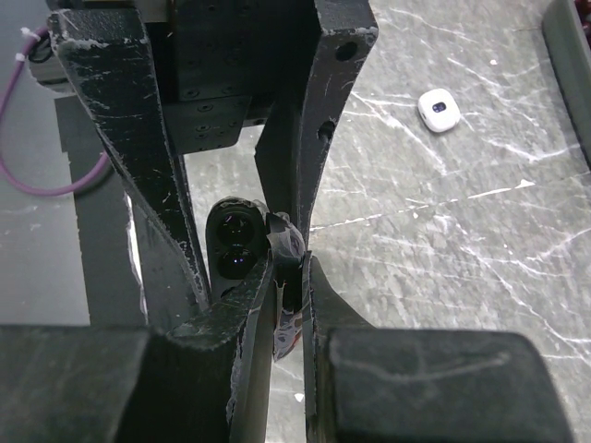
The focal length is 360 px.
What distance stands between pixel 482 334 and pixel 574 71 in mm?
595

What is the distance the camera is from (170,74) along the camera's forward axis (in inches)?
4.83

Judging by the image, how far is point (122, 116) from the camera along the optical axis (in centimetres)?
10.4

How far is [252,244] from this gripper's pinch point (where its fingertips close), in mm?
17

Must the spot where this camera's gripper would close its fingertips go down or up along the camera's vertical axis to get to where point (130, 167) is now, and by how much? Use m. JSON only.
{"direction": "up", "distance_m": 0.035}

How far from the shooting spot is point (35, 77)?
404 mm

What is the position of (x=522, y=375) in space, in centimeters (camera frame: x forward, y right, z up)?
(3.1, 1.9, -1.3)

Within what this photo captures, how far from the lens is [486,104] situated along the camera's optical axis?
486 mm

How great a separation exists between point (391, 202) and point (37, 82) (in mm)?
429

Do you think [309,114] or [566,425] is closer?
[566,425]

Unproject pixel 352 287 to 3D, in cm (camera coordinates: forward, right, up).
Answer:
(41.2, 5.7, -7.7)

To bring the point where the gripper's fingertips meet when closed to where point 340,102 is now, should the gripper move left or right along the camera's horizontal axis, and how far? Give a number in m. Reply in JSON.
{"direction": "right", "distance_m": 0.019}

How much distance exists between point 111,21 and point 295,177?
82mm

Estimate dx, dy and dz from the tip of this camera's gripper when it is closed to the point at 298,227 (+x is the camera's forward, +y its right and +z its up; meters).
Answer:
(0.011, 0.004, 0.015)

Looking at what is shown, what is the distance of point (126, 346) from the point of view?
3.3cm

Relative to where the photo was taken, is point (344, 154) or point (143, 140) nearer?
point (143, 140)

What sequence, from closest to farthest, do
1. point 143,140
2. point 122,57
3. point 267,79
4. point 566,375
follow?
point 122,57
point 143,140
point 267,79
point 566,375

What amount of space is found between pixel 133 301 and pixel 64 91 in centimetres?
25.0

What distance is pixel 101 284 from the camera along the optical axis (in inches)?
14.65

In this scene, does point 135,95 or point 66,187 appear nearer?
point 135,95

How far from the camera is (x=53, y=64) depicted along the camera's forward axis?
0.41m

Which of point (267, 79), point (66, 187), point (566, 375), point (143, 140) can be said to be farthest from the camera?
point (566, 375)

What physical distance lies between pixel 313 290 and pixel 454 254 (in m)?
0.38

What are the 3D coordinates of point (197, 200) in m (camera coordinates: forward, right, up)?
(0.408, -0.118, 0.021)

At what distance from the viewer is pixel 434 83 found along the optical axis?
0.48 meters

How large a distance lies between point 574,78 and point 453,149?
0.19 m

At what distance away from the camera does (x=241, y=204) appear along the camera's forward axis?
5.63 inches
